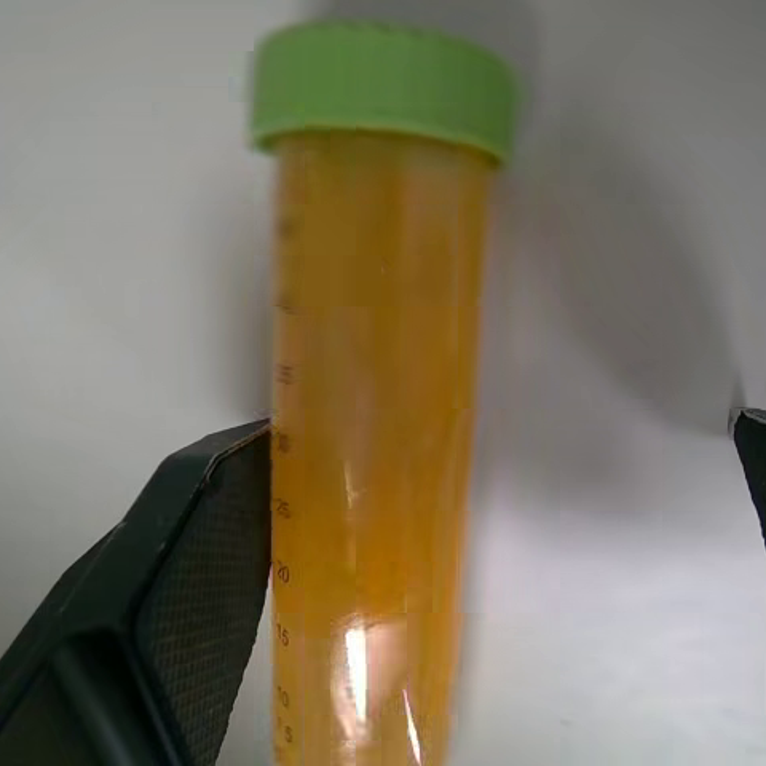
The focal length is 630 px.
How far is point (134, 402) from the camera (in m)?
0.107
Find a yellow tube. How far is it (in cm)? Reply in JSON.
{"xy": [382, 211], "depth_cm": 7.5}
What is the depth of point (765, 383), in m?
0.107
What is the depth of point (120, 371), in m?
0.106
